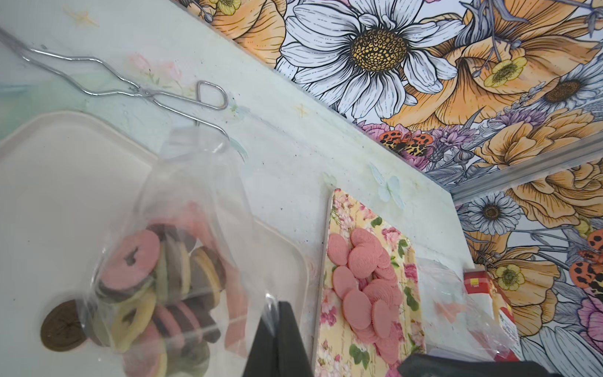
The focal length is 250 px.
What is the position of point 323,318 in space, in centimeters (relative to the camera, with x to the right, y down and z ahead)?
(2.5, 14.8, 31.5)

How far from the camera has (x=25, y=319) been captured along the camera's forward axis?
0.505 ft

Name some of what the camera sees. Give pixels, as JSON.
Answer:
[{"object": "ziploc bag", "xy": [182, 209]}]

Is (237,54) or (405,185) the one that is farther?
(405,185)

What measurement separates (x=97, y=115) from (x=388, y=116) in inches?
21.79

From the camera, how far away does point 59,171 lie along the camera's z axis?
0.193 m

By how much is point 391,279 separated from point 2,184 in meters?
0.450

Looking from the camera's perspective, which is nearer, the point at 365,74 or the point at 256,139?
the point at 256,139

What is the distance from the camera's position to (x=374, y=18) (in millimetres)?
423

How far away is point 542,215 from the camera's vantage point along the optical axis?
712 millimetres

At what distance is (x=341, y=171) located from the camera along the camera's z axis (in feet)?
1.543

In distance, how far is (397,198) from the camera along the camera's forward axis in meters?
0.569

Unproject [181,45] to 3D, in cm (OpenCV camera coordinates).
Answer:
(-17.3, -19.2, 33.3)

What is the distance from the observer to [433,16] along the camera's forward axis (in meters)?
0.427

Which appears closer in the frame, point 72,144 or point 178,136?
point 72,144

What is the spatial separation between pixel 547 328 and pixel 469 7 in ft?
2.249

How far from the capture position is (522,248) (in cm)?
72.2

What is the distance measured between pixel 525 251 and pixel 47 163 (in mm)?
970
